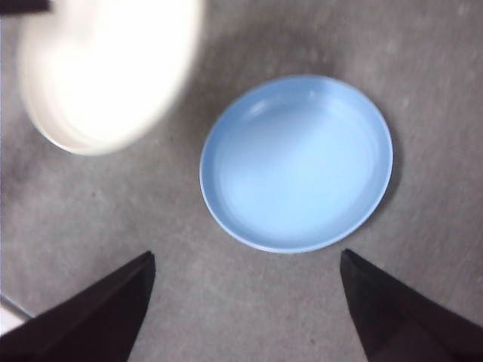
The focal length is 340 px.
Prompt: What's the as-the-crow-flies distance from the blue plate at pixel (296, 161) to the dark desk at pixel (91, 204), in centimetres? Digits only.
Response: 26.2

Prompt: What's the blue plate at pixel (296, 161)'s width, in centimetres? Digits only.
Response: 19.8

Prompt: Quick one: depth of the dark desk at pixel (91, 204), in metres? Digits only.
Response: 0.432

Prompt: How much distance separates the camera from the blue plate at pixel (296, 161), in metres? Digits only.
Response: 0.374

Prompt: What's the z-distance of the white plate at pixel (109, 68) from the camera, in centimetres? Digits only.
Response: 29.5

